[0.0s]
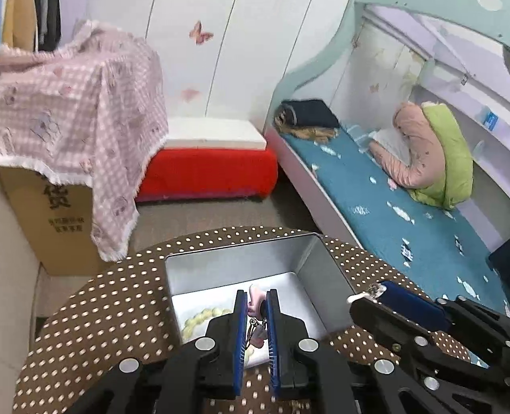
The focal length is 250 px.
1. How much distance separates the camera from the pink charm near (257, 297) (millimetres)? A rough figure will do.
Depth: 126mm.
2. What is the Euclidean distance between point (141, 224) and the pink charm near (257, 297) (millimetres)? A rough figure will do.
My estimate is 1190mm.
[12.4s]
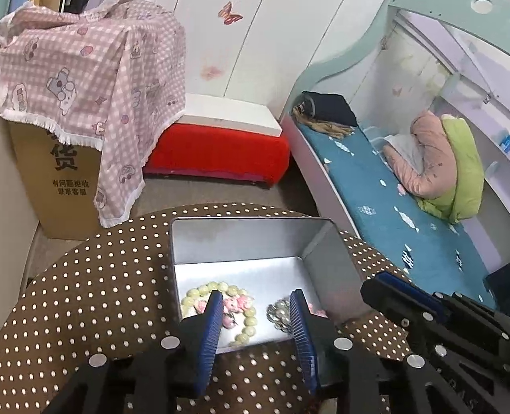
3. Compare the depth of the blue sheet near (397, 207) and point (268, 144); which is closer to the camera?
It's the blue sheet near (397, 207).
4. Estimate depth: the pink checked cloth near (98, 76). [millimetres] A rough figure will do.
The pink checked cloth near (98, 76) sits about 434mm away.
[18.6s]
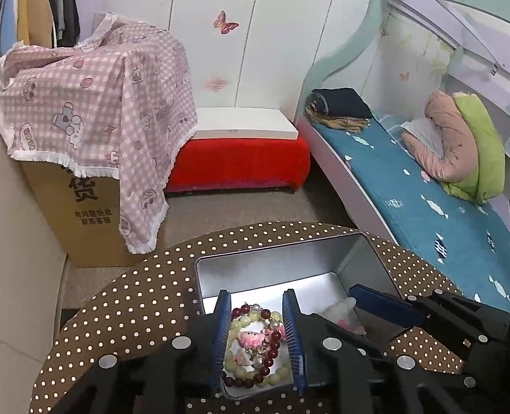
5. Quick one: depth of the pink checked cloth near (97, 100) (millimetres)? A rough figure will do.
About 449mm.
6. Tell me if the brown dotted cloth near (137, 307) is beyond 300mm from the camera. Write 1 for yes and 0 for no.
0
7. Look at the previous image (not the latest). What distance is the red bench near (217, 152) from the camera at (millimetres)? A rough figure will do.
1197mm from the camera.
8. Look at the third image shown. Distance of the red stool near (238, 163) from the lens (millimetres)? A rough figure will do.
Estimated at 1212mm.
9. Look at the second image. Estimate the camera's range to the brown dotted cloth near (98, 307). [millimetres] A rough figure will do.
That's 160mm.
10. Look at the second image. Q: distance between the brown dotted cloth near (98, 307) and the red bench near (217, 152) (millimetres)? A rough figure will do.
About 1096mm.
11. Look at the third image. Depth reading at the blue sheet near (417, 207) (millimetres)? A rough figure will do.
Roughly 876mm.
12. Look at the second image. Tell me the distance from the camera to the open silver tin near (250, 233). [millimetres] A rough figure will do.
202mm.
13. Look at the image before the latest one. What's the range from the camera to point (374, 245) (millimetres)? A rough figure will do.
Its depth is about 788mm.
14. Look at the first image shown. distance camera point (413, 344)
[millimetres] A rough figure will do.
About 86mm.
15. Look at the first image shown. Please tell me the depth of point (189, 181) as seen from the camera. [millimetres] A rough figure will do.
About 1217mm from the camera.
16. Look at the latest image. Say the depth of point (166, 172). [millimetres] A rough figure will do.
Somewhere near 839mm.
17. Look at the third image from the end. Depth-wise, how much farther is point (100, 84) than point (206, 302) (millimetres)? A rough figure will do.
It's 232mm deeper.
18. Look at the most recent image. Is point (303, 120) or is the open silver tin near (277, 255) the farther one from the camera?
Point (303, 120) is farther.
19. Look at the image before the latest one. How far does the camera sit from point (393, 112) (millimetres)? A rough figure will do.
That's 1570mm.
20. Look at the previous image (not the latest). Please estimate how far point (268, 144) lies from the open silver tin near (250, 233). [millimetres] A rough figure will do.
Around 1083mm.
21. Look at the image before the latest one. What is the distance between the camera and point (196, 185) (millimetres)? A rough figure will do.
Around 1321mm.
